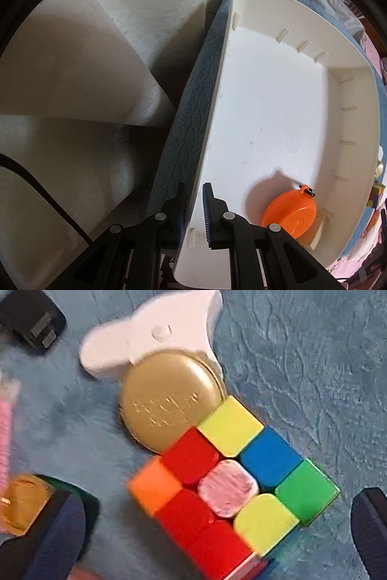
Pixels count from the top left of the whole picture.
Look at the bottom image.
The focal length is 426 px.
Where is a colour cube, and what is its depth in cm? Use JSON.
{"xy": [231, 500], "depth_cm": 14.7}
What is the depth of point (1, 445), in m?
0.23
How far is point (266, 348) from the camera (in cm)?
23.4
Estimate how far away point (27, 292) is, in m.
0.27
